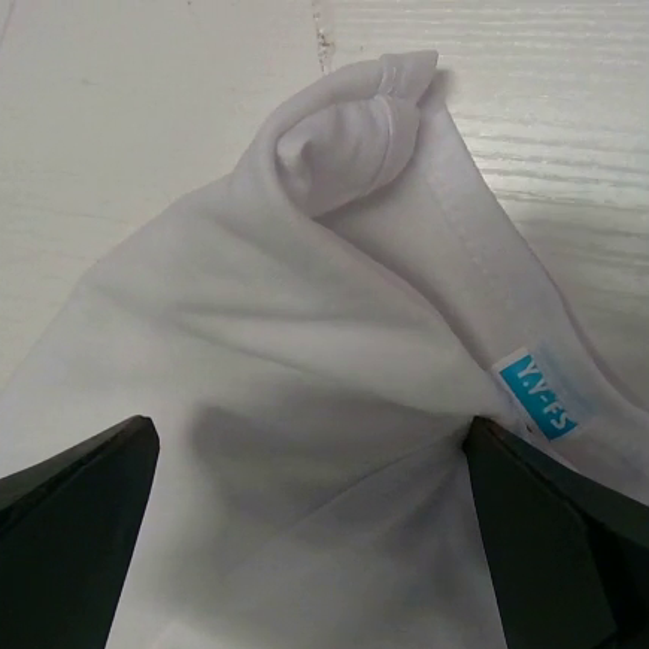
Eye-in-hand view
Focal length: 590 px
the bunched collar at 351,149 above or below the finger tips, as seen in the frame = above
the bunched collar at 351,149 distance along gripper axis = 4.4 cm
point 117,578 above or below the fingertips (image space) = below
